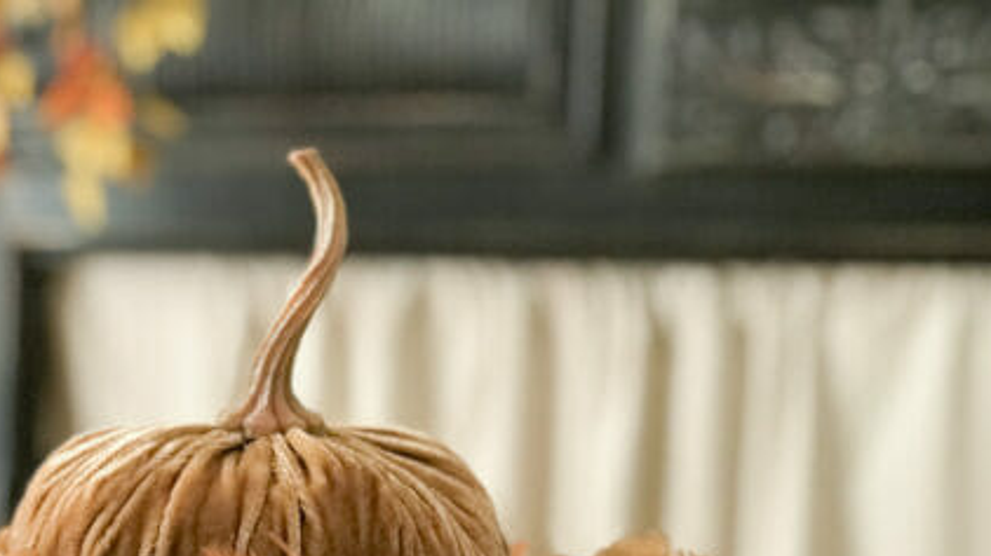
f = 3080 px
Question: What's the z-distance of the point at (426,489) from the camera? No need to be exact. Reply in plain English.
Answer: Roughly 39 inches.

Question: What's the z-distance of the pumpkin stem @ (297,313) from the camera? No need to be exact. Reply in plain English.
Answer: Roughly 39 inches.

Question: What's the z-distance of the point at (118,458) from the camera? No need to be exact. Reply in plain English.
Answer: Roughly 38 inches.

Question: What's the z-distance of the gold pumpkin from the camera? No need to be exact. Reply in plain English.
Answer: Roughly 37 inches.

